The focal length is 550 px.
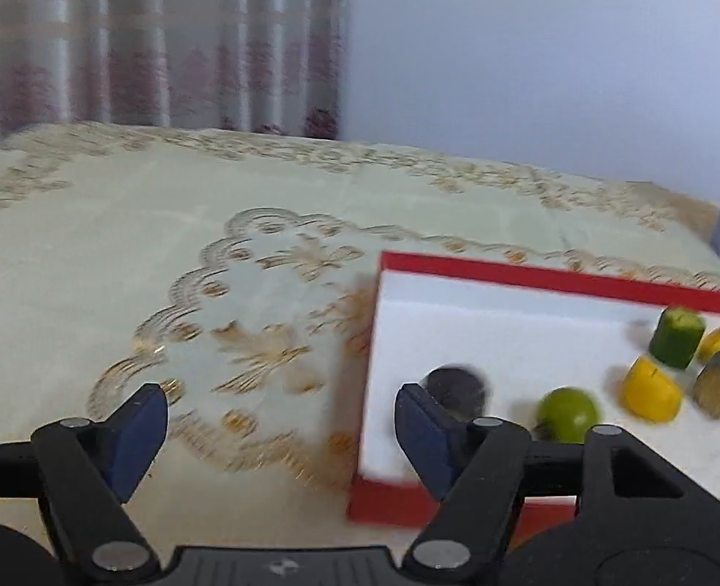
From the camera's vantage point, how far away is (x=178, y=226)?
17.15 inches

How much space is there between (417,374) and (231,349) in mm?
108

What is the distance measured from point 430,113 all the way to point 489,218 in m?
0.869

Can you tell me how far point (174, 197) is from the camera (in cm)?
48.5

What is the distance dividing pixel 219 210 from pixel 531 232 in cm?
28.6

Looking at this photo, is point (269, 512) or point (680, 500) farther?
point (269, 512)

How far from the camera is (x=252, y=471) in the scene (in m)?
0.237

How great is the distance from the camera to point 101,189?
48.6cm

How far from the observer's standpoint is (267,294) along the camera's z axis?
36.5 centimetres

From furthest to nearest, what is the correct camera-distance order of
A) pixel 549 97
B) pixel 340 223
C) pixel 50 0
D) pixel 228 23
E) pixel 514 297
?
pixel 549 97, pixel 228 23, pixel 50 0, pixel 340 223, pixel 514 297

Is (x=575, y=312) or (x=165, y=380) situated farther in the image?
(x=575, y=312)

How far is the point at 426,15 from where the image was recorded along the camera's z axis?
1.182 metres

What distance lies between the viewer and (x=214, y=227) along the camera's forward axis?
443mm

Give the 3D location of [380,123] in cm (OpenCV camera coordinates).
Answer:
(5.8, -43.3, 136.4)

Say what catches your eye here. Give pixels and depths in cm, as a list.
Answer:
- table (9, 245): 38.0 cm

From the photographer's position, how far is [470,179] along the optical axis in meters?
0.597

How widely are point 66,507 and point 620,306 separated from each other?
0.376 m

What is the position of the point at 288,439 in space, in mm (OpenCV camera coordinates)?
(-33, 71, 257)
